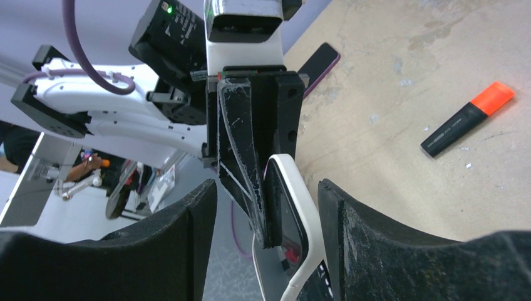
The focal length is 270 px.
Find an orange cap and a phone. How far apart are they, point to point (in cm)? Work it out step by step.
Orange cap: pixel (498, 93), depth ≈ 29.9 cm
Phone: pixel (323, 59), depth ≈ 55.3 cm
Offset in the image plane ≈ 19.3 cm
Depth offset = 55.3 − 29.9 = 25.4 cm
Total distance = √(offset in the image plane² + depth offset²) = √(19.3² + 25.4²) = 31.9 cm
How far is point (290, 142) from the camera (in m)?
0.21
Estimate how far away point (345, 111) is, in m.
0.47
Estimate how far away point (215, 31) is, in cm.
17.0
